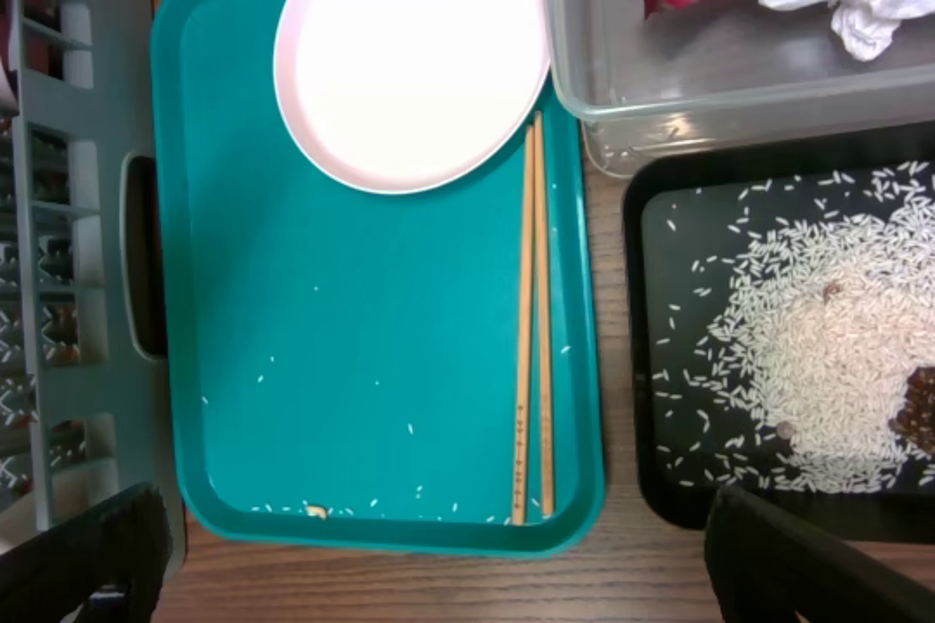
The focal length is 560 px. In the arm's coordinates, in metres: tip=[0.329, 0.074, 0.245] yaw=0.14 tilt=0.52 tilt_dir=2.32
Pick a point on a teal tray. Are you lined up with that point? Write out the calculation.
Teal tray: at (341, 286)
Going straight down, the gripper lands at: (567, 366)
Offset right in the image ≈ -0.149 m
Offset up in the image ≈ 0.047 m
Image right, in the arm's axes = (cos(yaw), sin(yaw)) = (cos(0.14), sin(0.14)) = (0.990, 0.140)
Image up, in the arm's axes = (-sin(yaw), cos(yaw)) = (-0.140, 0.990)
Move = offset right × image right + offset up × image up = -0.149 × (0.990, 0.140) + 0.047 × (-0.140, 0.990) = (-0.154, 0.026) m
New position = tip + move = (0.329, 0.074) + (-0.154, 0.026) = (0.175, 0.100) m
Length of the move = √((-0.154)² + 0.026²) = 0.156 m
Lined up (within 0.02 m)? 0.156 ≥ 0.02, so no
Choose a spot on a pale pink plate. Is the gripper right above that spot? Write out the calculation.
Pale pink plate: at (411, 77)
Going straight down, the gripper lands at: (567, 366)
Offset right in the image ≈ -0.099 m
Offset up in the image ≈ 0.183 m
Image right, in the arm's axes = (cos(yaw), sin(yaw)) = (cos(0.14), sin(0.14)) = (0.990, 0.140)
Image up, in the arm's axes = (-sin(yaw), cos(yaw)) = (-0.140, 0.990)
Move = offset right × image right + offset up × image up = -0.099 × (0.990, 0.140) + 0.183 × (-0.140, 0.990) = (-0.124, 0.167) m
New position = tip + move = (0.329, 0.074) + (-0.124, 0.167) = (0.205, 0.241) m
Length of the move = √((-0.124)² + 0.167²) = 0.208 m
Lined up (within 0.02 m)? 0.208 ≥ 0.02, so no
